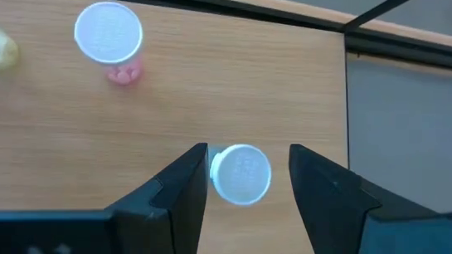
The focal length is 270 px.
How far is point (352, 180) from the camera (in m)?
0.07
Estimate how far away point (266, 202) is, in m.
0.18
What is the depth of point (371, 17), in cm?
18.9
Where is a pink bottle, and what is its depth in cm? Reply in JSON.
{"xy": [108, 29], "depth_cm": 10.9}
